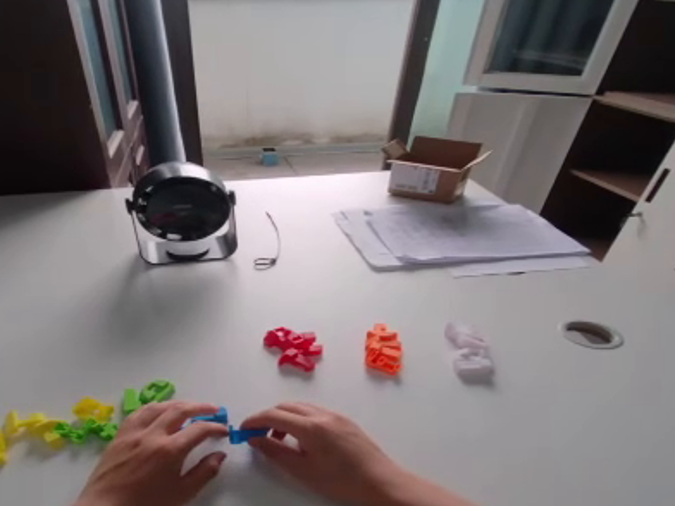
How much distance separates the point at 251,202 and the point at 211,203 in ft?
0.918

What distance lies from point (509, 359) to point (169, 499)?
0.417m

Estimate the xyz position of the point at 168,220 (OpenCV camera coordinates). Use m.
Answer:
(-0.232, -0.060, 0.710)

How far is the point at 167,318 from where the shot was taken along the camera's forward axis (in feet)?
2.174

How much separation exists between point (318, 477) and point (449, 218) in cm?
69.1

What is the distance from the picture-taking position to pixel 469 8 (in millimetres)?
2073

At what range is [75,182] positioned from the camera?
1061mm

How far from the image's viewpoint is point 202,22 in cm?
268.2

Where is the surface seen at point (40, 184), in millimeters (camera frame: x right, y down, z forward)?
(-618, -193, 1052)

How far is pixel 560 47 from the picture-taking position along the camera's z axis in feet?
6.865

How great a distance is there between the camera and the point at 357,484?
399 millimetres

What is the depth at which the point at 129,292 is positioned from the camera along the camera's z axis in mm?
717

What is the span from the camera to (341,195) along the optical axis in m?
1.090

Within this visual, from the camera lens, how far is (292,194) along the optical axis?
1077 millimetres

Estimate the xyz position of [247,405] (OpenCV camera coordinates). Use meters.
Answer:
(-0.094, 0.209, 0.528)

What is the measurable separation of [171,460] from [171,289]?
0.387m
